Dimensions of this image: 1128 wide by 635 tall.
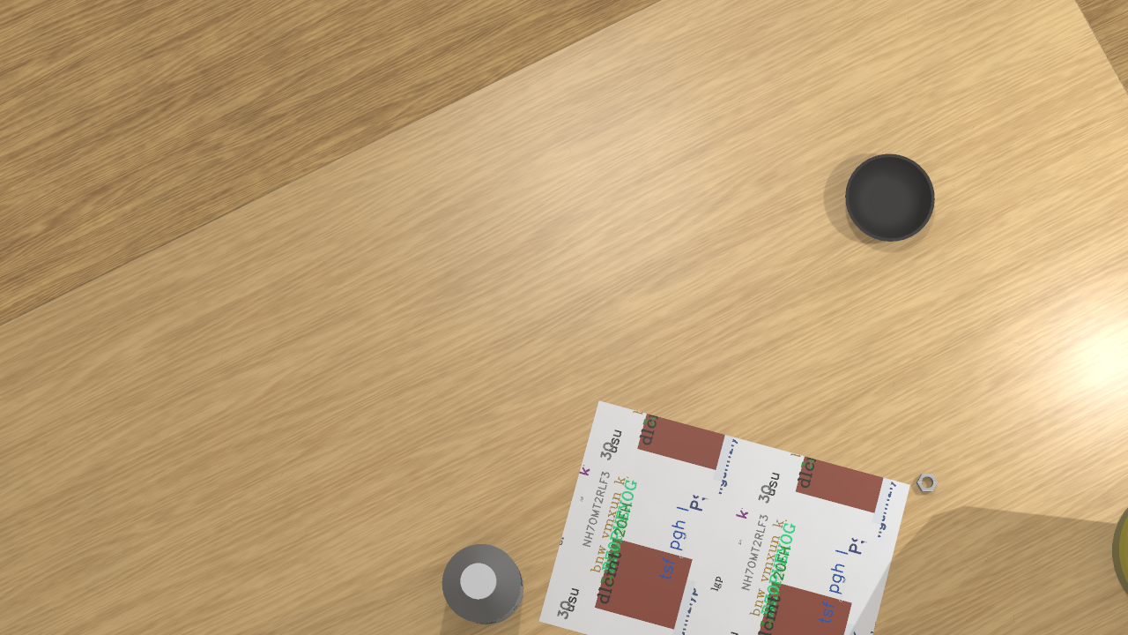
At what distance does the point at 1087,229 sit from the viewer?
2.094 metres

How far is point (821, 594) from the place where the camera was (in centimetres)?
204.4

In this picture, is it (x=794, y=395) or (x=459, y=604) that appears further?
(x=794, y=395)

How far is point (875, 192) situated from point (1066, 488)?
32.5cm

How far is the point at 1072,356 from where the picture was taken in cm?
207.6

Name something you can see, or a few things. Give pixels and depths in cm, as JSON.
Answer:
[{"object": "nut", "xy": [932, 482], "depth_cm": 205.3}, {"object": "bottle", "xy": [482, 584], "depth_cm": 187.2}]

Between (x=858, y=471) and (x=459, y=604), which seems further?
(x=858, y=471)

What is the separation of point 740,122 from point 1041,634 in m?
0.549

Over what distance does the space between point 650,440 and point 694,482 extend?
0.185 feet

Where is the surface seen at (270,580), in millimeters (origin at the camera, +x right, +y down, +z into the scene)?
(-270, 241, 2050)

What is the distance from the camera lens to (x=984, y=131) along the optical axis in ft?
6.917

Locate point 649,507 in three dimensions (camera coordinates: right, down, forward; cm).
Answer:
(7.9, 17.5, 205.7)

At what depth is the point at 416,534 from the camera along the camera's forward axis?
205.5 cm

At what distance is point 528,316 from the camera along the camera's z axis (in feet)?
6.841

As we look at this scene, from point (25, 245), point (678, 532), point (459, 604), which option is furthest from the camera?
point (25, 245)

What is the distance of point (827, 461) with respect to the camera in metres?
2.063

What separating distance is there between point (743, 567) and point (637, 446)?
0.482ft

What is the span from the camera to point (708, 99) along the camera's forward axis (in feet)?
6.939
